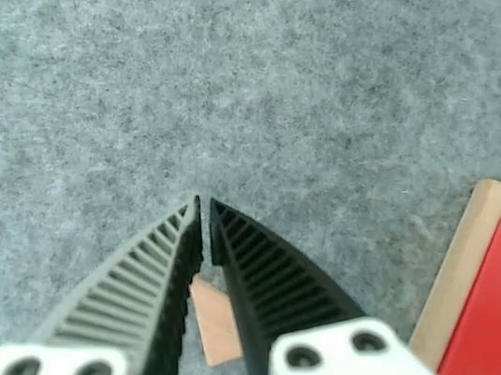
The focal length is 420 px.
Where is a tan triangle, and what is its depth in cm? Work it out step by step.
Location: (221, 341)
Endpoints: (207, 283), (225, 361)
Span in the image = sqrt((225 - 207)^2 + (361 - 283)^2) = 80 px
Actual span ≈ 2.9 cm
Distance from the camera = focal length * actual span / span in the image = 420 * 2.9 / 80 = 15.2 cm
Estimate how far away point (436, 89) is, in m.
0.19
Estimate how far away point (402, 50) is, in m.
0.19
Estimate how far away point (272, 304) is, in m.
0.09
